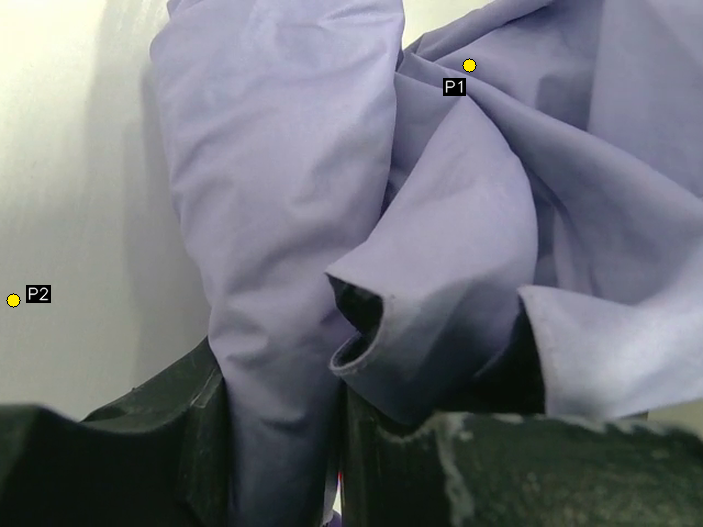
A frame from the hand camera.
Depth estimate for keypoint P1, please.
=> 14.3 centimetres
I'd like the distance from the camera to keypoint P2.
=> 11.7 centimetres
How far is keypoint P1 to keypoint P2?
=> 14.2 centimetres
